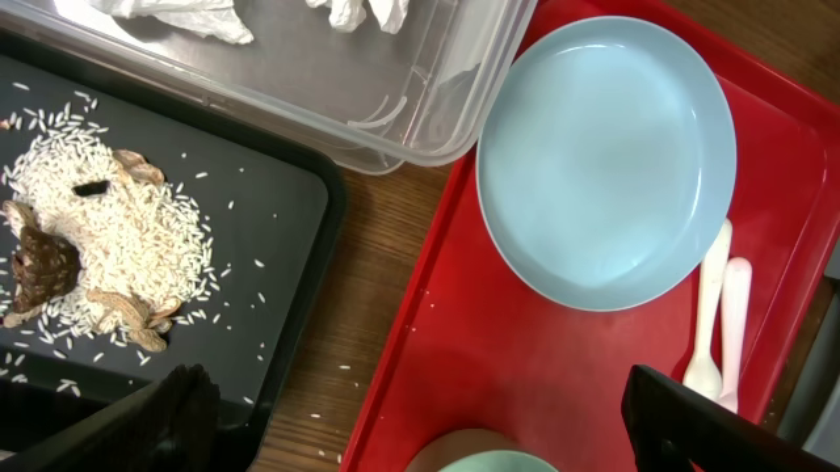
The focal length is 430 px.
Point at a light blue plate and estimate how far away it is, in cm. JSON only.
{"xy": [608, 139], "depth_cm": 28.5}
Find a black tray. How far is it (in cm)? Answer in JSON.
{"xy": [290, 185], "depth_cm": 24.9}
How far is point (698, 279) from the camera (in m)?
0.311
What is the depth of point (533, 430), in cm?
30.1
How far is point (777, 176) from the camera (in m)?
0.319
